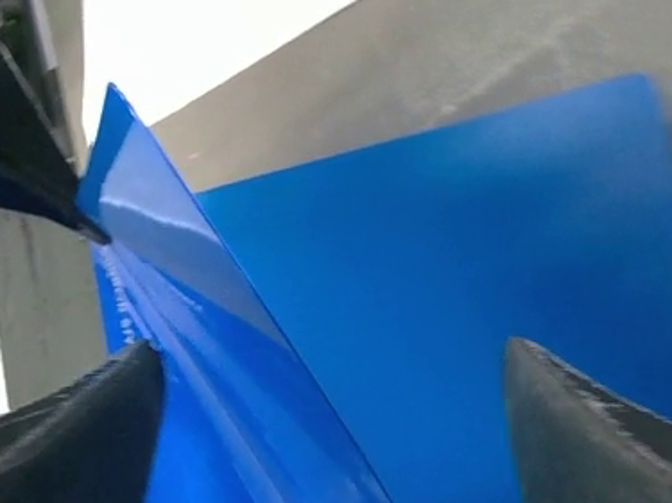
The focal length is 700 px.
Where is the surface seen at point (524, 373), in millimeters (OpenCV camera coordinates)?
(35, 23, 129)

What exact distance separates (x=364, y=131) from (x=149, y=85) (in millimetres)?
175

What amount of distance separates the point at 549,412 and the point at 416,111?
221 millimetres

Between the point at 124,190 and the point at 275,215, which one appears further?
the point at 275,215

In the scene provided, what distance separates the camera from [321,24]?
0.359m

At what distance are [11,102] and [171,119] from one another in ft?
0.732

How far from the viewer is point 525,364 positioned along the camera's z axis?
12.9cm

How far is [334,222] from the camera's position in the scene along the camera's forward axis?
1.098 ft

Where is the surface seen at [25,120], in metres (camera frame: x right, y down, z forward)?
(-0.095, -0.040, 0.216)

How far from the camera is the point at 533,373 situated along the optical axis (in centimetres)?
12.4

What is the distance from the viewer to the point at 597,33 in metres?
0.270

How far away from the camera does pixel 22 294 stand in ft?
1.615

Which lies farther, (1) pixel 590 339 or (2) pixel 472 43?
(2) pixel 472 43

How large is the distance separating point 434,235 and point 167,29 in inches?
9.44

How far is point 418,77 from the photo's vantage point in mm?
318

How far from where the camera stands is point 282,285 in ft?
1.140

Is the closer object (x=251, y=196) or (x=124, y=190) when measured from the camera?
(x=124, y=190)
